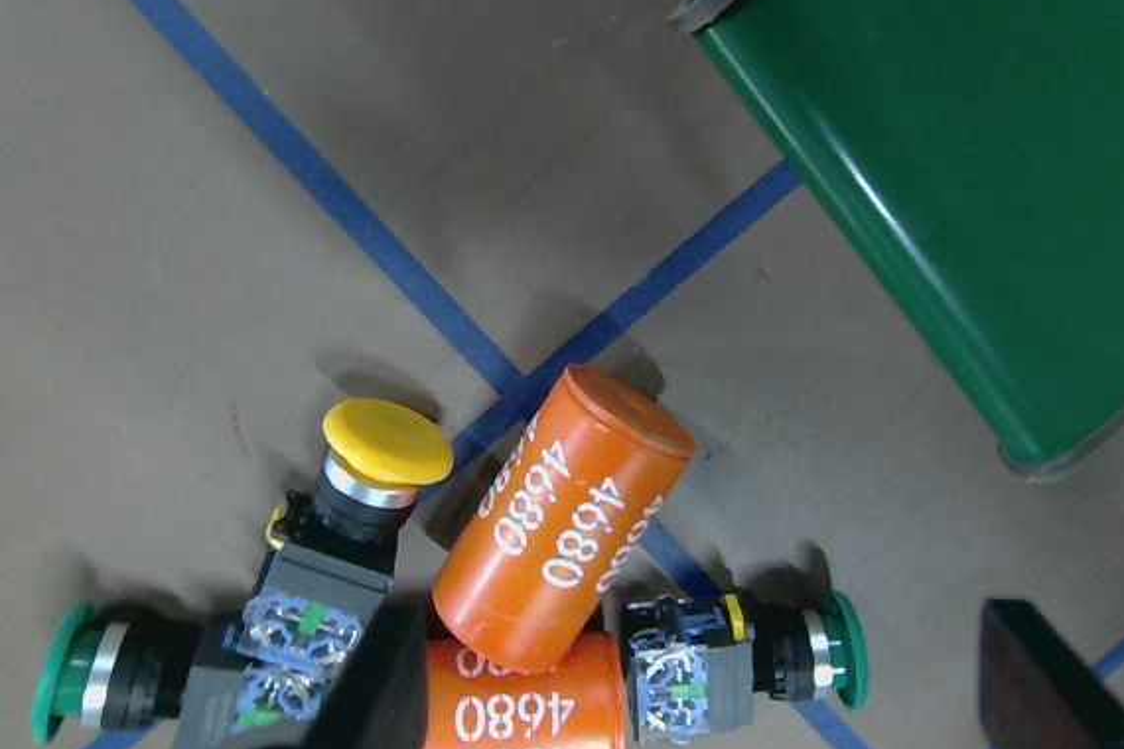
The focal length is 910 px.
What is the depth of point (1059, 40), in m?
0.215
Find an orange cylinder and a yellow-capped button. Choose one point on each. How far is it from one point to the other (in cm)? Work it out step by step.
Orange cylinder: pixel (594, 466), depth ≈ 23.8 cm
Yellow-capped button: pixel (387, 442), depth ≈ 25.9 cm
Gap in the image plane ≈ 6.0 cm
Depth gap = 25.9 - 23.8 = 2.1 cm
Distance = √(gap in the image plane² + depth gap²) = √(6.0² + 2.1²) = 6.4 cm
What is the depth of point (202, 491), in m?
0.278
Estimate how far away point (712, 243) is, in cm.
28.6
